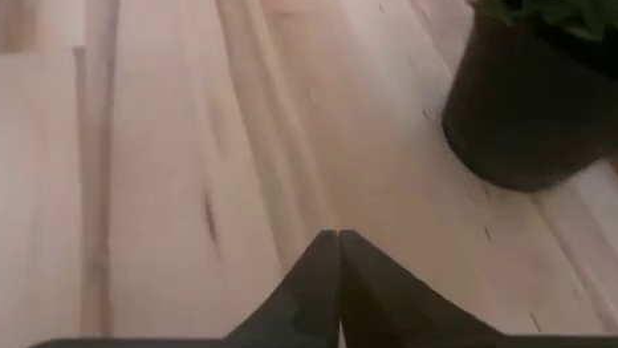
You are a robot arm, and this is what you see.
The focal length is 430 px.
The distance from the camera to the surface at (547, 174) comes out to 177 millimetres.
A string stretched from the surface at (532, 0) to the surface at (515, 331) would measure 114 millimetres.
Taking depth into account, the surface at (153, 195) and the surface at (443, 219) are 117 millimetres apart.
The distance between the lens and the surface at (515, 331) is 157 millimetres.
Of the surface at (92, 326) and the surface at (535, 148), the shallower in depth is the surface at (92, 326).
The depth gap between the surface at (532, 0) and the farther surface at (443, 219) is 76 millimetres.
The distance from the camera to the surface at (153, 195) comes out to 168 millimetres.
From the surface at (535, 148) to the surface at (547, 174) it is 22 millimetres.
